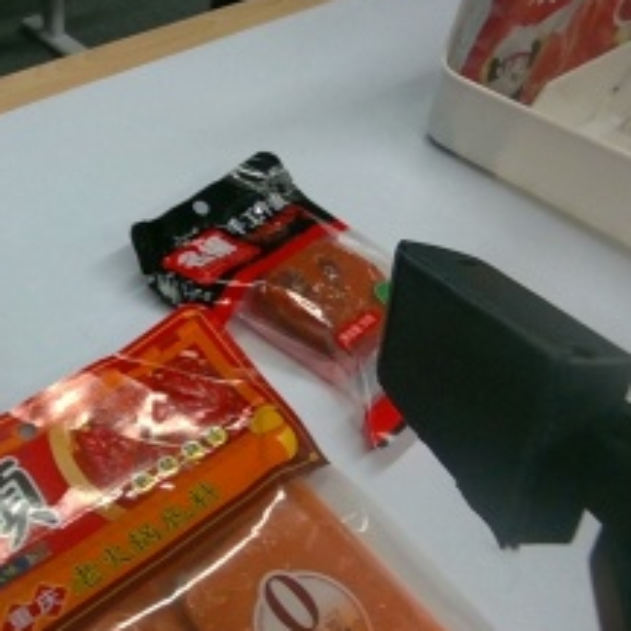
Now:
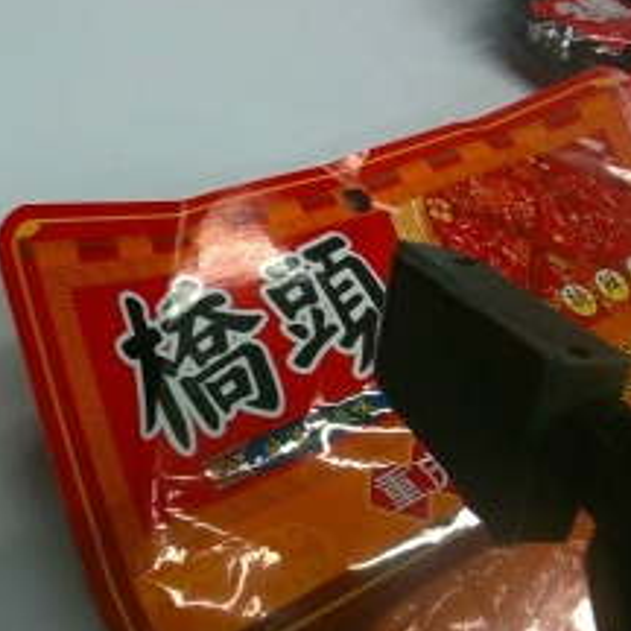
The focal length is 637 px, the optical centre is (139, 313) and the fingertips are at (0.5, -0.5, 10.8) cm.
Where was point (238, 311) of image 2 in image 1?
out of view
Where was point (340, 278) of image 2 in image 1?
[6, 488]
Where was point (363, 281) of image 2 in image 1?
[22, 486]
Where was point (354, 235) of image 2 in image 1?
[22, 455]
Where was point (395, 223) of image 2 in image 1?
[51, 440]
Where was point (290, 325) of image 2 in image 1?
out of view
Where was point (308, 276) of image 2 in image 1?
out of view
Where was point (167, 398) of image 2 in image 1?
out of view
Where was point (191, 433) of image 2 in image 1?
out of view
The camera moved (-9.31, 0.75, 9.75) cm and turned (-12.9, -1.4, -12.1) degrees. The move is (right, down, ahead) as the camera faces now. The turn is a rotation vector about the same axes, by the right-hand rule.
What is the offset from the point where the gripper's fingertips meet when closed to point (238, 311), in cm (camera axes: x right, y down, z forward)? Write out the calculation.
In image 1: out of view, so can't triangulate
Depth ≈ 13.0 cm
Right of the camera = (x - centre x) × depth / focal length = (238 - 139) × 13.0 / 637 = 2.0 cm
Down from the camera = (y - centre y) × depth / focal length = (311 - 313) × 13.0 / 637 = 0.0 cm
Offset = (right, down, depth) - fingertips = (2.0, 0.0, 13.0) - (0.5, -0.5, 10.8) = (1.5, 0.5, 2.2) cm
Is that point where the fingertips would close? no
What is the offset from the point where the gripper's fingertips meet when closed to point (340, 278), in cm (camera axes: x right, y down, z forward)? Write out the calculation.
In image 1: (6, 488)
Lens distortion: small
Corrected for the turn = (6, 488) rotated by (12.9, 1.4, 12.1) degrees = (8, 312)
Shift in x = 8 - 340 = -332 px
Pixels from centre = 8 - 139 = -131 px
Depth = (focal length × move right - pixels from centre × move ahead) / shift = (637 × (-9.31) - (-131) × 9.75) / (-332) = (-5930.47 - (-1277.25)) / (-332) = -4653.22 / (-332) = 14.0 cm
Right of the camera = (x - centre x) × depth / focal length = (340 - 139) × 14.0 / 637 = 4.4 cm
Down from the camera = (y - centre y) × depth / focal length = (278 - 313) × 14.0 / 637 = -0.8 cm
Offset = (right, down, depth) - fingertips = (4.4, -0.8, 14.0) - (0.5, -0.5, 10.8) = (3.9, -0.3, 3.2) cm
Is that point where the fingertips would close? no
